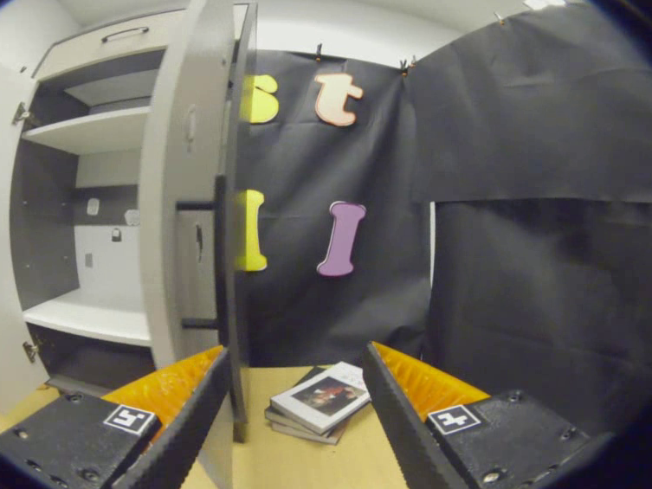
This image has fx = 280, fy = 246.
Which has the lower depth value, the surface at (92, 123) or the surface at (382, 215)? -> The surface at (92, 123) is in front.
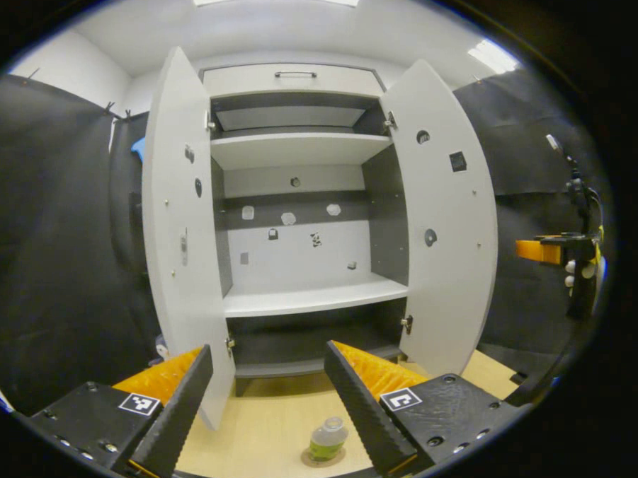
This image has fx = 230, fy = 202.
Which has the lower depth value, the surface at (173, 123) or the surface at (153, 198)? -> The surface at (153, 198) is in front.
